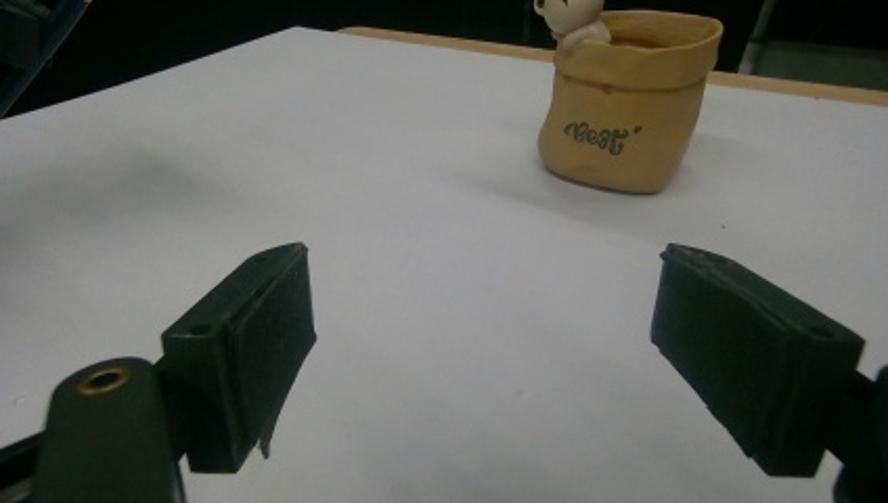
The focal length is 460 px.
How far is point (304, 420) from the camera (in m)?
0.16
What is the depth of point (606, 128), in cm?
22.8
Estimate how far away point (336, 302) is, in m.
0.20
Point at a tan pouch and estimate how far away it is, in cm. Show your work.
Location: (631, 80)
Endpoints: (554, 83), (698, 111)
Size in pixels = sqrt((698 - 554)**2 + (111 - 83)**2) = 147 px
True size ~ 7.2 cm
Depth = focal length * true size / size in pixels = 460 * 7.2 / 147 = 22.5 cm
